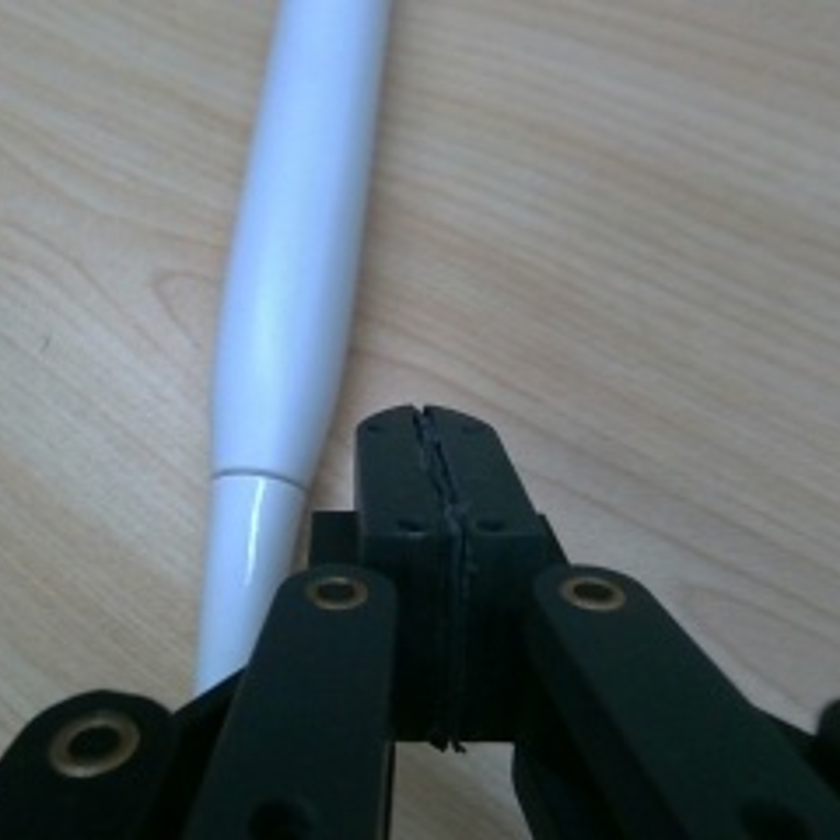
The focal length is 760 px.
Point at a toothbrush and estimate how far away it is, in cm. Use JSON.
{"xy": [292, 299], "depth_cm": 14.1}
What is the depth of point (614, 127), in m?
0.168
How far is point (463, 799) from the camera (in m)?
0.112
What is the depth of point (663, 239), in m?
0.155
